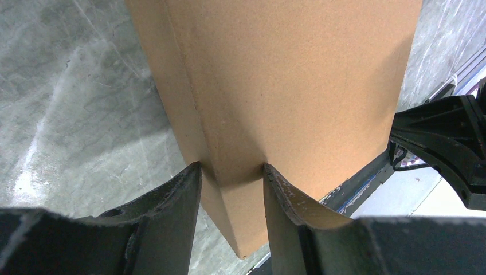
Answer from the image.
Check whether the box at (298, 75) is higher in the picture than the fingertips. yes
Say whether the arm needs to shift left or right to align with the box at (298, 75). right
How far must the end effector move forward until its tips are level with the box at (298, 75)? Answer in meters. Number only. 0.031
